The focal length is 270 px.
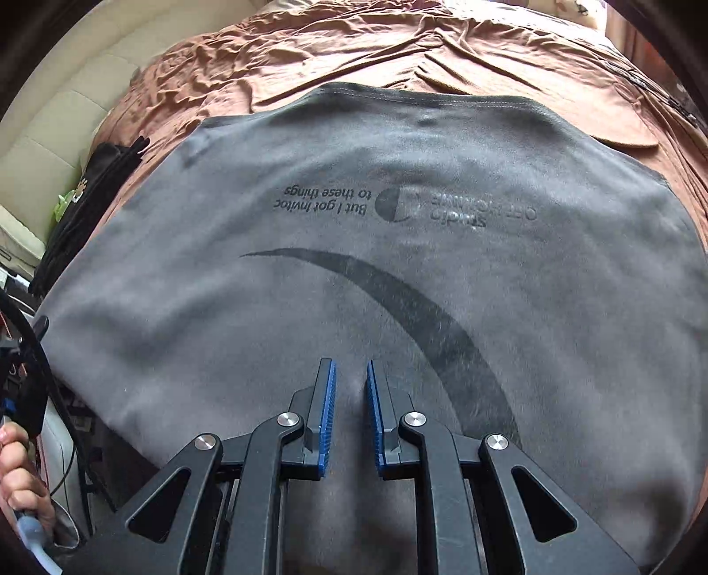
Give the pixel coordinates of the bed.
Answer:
(363, 40)

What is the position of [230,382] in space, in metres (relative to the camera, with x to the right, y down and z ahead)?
(-0.062, 0.042, 0.127)

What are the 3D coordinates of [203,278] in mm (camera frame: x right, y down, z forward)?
(-94, -13, 158)

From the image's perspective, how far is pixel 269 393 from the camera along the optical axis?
0.12m

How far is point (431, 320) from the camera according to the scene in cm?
12.4

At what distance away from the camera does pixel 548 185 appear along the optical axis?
13.7cm

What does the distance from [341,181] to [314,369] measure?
0.12m

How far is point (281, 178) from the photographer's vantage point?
0.18 meters

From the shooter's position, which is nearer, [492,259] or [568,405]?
[568,405]

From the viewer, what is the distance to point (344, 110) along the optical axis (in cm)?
20.2

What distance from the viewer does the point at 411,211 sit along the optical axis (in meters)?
0.15

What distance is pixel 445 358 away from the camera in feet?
0.38

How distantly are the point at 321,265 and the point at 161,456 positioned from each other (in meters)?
0.14

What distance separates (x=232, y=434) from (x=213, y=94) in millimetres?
604

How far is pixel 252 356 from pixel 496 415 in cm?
11.7

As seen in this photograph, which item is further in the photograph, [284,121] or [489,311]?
[284,121]

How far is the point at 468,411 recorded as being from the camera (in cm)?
10.4

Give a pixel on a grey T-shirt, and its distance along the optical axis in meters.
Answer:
[336, 274], 0.144 meters
